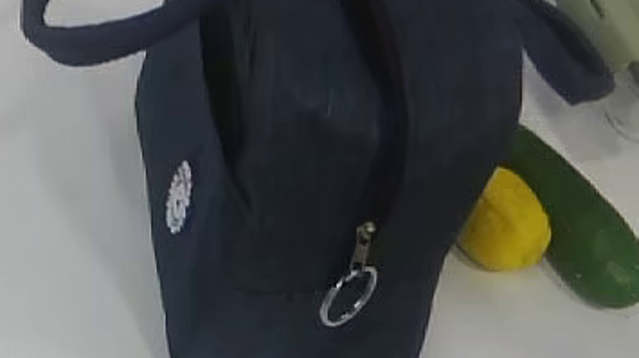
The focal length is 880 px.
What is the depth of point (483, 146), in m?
0.325
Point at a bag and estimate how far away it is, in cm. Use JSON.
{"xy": [335, 40], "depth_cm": 31.4}
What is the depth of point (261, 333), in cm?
37.8
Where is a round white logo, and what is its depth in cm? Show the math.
Pixel: (179, 202)
Edges: (172, 233), (187, 162)
Apparent span = √((187 - 172)² + (233 - 162)²) = 73 px
Real span ≈ 3.4 cm
Distance from the camera = focal length × real span / apparent span = 880 × 3.4 / 73 = 41.0 cm
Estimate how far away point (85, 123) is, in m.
0.528
